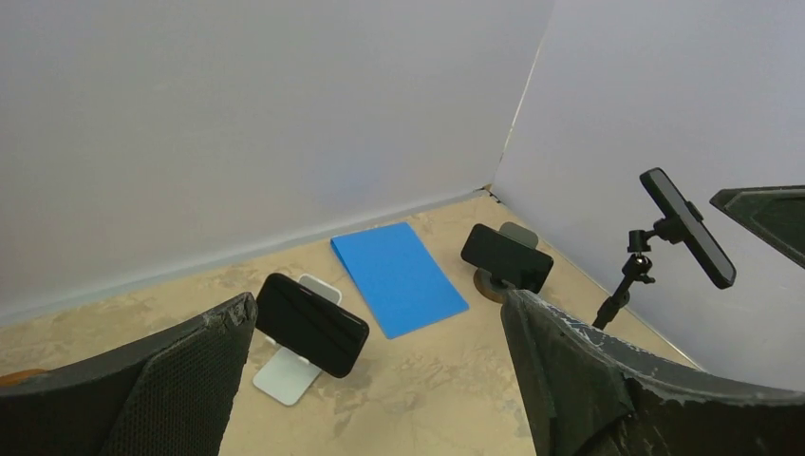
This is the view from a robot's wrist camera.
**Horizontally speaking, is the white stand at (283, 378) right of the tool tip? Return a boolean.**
false

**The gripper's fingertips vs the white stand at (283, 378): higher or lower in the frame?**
higher

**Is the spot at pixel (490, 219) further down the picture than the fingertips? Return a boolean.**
false

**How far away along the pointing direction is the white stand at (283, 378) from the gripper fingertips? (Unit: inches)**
5.4 in

